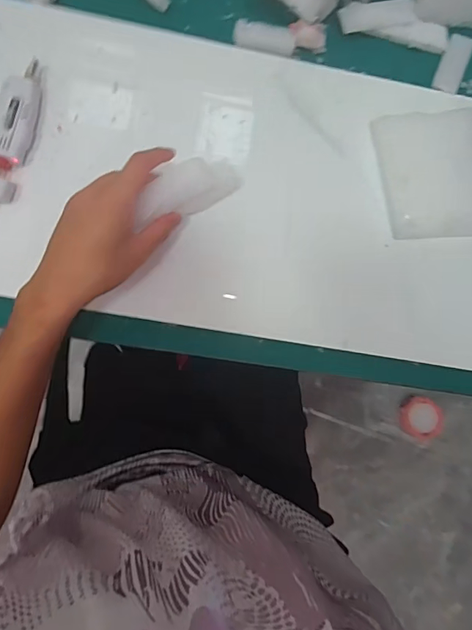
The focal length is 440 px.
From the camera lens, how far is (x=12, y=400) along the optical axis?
33.7 cm

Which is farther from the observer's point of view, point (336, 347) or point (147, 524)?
point (336, 347)

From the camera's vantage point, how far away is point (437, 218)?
0.431m

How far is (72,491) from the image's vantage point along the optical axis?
0.474 metres

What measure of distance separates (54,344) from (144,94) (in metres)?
0.265

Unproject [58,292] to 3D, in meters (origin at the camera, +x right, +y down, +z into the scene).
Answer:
(-0.133, -0.018, 0.322)

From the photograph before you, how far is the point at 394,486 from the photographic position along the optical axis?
1249 mm

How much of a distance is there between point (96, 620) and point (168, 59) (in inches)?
18.20

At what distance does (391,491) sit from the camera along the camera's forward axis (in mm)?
1244

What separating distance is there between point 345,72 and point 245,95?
120 millimetres

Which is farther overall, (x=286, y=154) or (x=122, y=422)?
(x=122, y=422)

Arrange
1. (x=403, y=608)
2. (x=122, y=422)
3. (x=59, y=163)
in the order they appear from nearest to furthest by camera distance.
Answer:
1. (x=59, y=163)
2. (x=122, y=422)
3. (x=403, y=608)

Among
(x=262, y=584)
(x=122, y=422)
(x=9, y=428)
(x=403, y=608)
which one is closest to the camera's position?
(x=262, y=584)

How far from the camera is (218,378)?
582 millimetres

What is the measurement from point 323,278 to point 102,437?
314 mm

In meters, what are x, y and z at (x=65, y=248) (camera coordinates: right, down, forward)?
(-0.132, -0.052, 0.330)

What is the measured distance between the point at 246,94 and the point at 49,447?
17.36 inches

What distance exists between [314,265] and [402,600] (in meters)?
1.101

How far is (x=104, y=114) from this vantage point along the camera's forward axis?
411 mm

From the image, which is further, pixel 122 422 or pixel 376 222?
pixel 122 422

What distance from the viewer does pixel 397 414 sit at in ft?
4.092

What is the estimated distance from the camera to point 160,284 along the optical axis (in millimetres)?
417

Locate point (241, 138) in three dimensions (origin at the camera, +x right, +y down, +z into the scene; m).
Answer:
(0.006, -0.180, 0.426)
